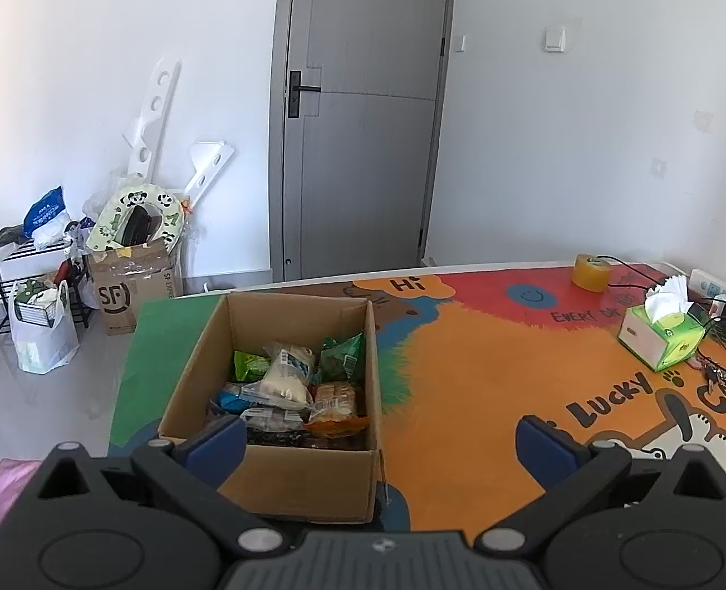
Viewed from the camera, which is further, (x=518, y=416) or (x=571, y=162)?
(x=571, y=162)

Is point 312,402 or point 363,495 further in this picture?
point 312,402

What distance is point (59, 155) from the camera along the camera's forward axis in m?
1.50

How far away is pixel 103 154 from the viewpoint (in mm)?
1587

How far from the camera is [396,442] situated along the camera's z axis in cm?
38.8

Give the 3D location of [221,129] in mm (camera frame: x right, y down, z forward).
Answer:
(-657, -770, 1742)

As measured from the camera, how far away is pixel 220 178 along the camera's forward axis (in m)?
1.84

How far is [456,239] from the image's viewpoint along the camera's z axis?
2.03 meters

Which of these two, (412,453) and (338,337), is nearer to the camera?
(412,453)

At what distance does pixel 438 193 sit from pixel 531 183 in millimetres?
761

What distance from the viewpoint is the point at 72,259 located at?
5.210 ft

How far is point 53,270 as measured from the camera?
1583 mm

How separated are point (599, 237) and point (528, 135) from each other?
51.5 centimetres

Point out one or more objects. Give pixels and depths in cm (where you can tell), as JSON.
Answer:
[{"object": "open cardboard box", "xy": [297, 483], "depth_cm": 26.1}, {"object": "whitish clear-wrapped roll", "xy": [289, 375]}]

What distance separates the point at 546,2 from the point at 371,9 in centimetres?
86.9

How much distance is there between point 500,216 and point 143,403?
1560 millimetres

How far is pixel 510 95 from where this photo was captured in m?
1.47

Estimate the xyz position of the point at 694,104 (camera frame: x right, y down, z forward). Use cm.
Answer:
(84.0, -51.3, 72.6)
